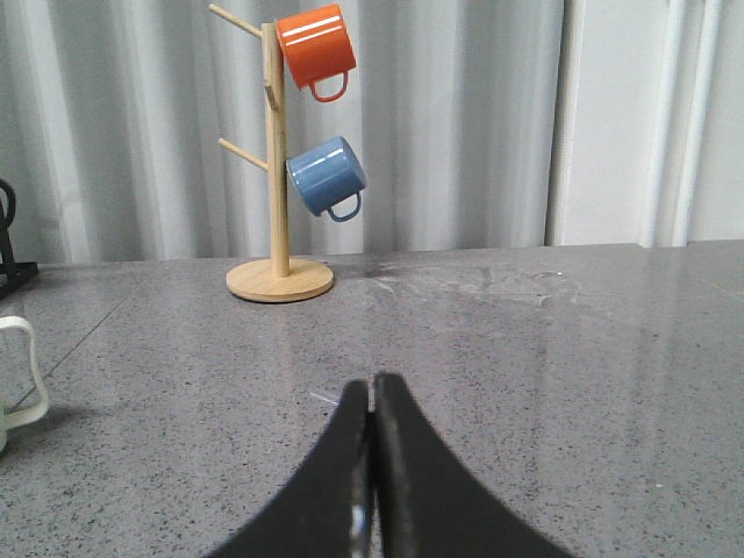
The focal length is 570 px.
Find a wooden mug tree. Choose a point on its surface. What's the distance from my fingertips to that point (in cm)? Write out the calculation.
Where the fingertips would meet: pixel (380, 421), depth ≈ 11.7 cm
Wooden mug tree: pixel (283, 278), depth ≈ 65.1 cm
Forward = object depth - fingertip depth = 65.1 - 11.7 = 53.4 cm
Right of the fingertips ≈ -10.8 cm
Down from the fingertips ≈ -1.9 cm
Straight-line distance = √(forward² + right² + down²) = √(53.4² + (-10.8)² + (-1.9)²) = 54.5 cm
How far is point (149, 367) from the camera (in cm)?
47.9
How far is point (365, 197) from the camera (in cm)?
79.0
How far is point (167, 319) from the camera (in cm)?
58.6
